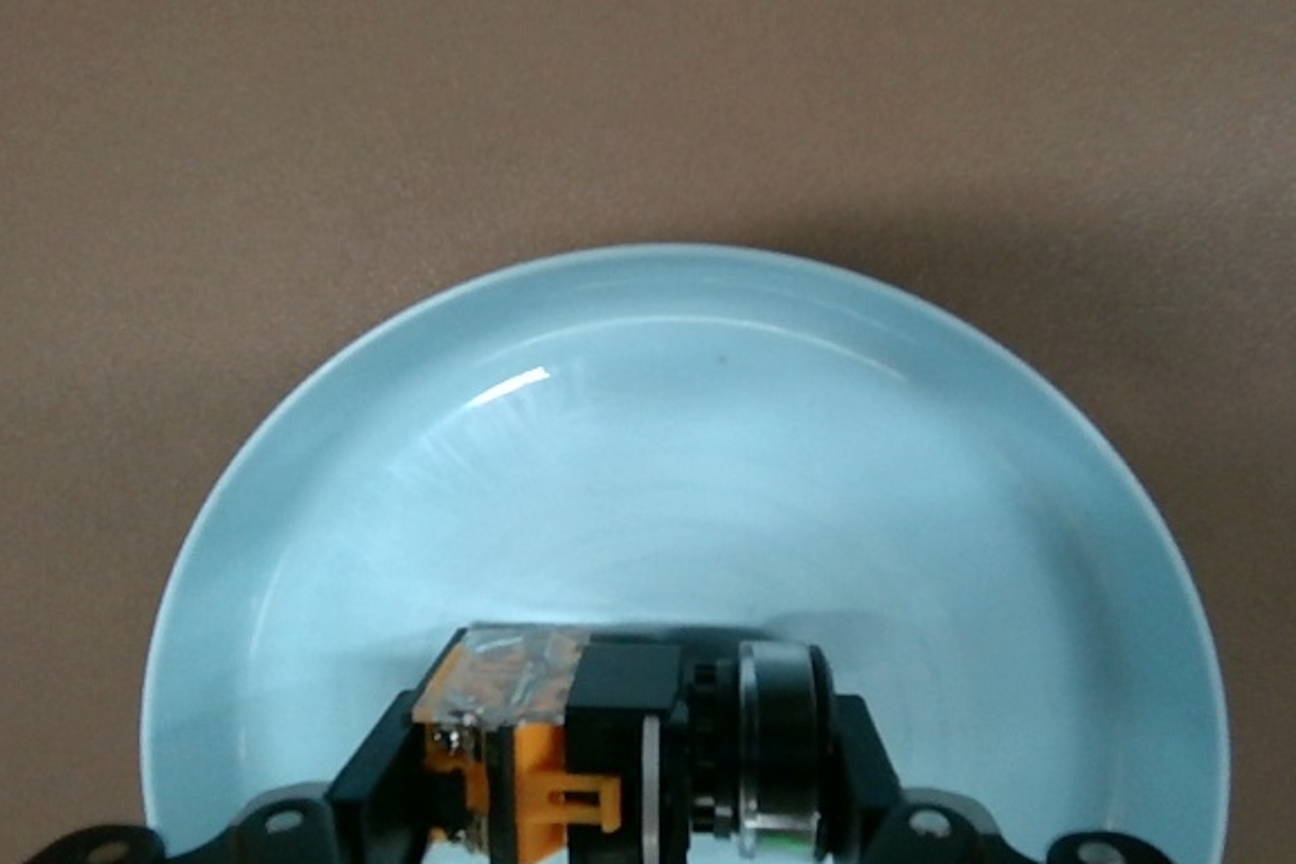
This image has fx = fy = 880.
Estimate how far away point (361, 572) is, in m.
0.158
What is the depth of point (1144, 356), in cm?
15.4
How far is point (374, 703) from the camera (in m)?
0.162
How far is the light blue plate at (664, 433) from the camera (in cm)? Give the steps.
Real size ~ 16.3 cm
Edge pixels: (190, 538), (1186, 575)
Size in the image = sqrt((1186 - 190)**2 + (575 - 538)**2) = 997 px
Depth = focal length * real size / size in the image = 880 * 16.3 / 997 = 14.4 cm
